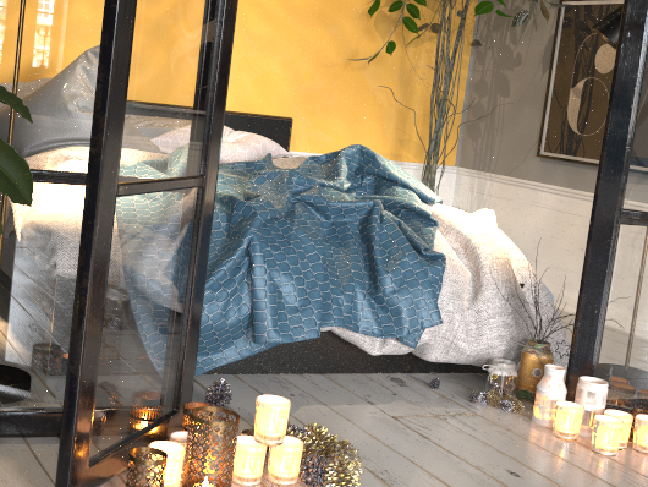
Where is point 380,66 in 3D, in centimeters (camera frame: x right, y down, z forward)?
(31, -97, 595)

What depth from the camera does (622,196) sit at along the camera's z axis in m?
3.31

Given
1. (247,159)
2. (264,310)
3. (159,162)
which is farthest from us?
(247,159)

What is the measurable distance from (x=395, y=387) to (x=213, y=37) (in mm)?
1456

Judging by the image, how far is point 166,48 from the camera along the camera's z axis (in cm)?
231

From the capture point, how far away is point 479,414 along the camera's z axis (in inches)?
132

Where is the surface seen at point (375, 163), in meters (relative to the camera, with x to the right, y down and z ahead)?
(0.19, -0.30, 4.01)

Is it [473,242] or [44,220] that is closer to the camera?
[44,220]

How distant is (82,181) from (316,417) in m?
1.00

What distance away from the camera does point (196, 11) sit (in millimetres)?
2436

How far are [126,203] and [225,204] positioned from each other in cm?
115

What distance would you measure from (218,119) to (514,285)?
59.0 inches

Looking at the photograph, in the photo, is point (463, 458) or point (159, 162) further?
point (463, 458)

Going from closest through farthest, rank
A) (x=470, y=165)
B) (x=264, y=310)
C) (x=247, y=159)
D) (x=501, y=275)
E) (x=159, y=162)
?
(x=159, y=162) → (x=264, y=310) → (x=501, y=275) → (x=247, y=159) → (x=470, y=165)

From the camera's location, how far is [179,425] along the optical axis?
107 inches

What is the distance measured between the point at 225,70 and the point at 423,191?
1.48 m

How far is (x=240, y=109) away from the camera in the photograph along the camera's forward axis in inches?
220

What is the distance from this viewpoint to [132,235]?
2300 mm

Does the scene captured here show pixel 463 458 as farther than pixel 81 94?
Yes

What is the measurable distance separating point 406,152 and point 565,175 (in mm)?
978

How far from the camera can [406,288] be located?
3487 mm

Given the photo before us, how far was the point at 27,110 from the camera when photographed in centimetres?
180

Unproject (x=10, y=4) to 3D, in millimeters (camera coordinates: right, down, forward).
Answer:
(-711, -542, 2398)
